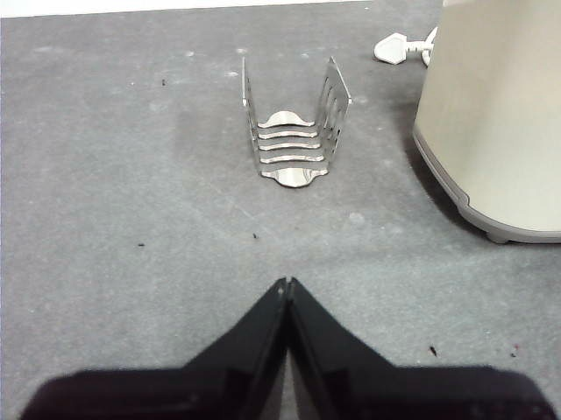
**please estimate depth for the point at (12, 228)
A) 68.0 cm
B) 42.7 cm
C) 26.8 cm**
C

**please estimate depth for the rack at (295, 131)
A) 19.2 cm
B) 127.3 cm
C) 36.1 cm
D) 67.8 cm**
C

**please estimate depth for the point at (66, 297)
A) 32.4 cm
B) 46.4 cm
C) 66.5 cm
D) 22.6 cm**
D

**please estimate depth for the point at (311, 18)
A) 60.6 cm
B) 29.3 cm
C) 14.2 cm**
A

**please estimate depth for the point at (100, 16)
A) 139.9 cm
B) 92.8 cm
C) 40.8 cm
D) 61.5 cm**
D

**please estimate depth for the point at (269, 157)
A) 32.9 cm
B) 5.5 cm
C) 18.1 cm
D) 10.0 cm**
A

